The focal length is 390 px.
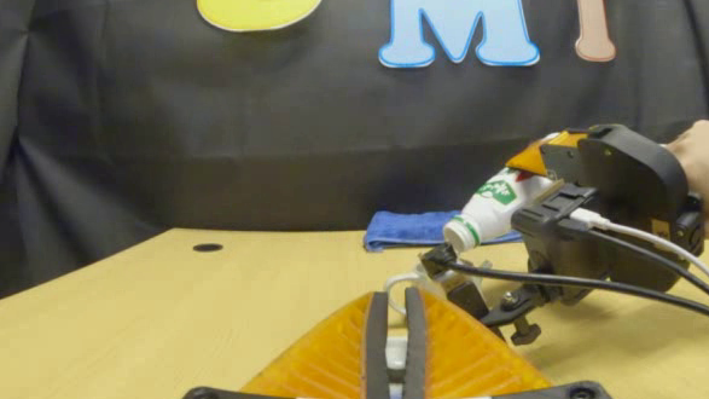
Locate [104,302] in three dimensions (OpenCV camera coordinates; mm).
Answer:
(-328, 173, 416)

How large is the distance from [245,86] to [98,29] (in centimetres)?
43.0

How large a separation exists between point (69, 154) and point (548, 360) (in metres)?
0.99

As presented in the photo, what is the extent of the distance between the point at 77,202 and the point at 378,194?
720mm

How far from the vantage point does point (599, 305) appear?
37.8 centimetres

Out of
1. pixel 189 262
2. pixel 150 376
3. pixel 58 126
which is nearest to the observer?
pixel 150 376

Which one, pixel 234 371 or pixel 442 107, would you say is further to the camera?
pixel 442 107

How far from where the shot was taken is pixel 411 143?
0.78 meters

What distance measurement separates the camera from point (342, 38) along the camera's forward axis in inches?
28.76

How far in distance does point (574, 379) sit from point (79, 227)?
98.2cm

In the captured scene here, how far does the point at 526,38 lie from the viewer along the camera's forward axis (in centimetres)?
73.7

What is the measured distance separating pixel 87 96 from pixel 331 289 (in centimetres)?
72.9

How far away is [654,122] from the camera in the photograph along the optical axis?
0.78 m

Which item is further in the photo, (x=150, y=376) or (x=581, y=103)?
(x=581, y=103)

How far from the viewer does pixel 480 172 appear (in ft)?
2.63

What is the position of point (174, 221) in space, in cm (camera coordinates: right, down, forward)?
(-42.8, 7.7, 85.3)

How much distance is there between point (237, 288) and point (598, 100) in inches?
35.09

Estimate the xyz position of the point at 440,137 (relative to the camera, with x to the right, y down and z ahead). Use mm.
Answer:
(178, -144, 773)

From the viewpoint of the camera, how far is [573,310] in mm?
385

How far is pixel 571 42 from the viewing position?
744 millimetres

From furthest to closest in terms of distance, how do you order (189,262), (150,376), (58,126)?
(58,126), (189,262), (150,376)

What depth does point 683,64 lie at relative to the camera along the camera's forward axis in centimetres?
71.6

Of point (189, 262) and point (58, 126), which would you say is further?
point (58, 126)
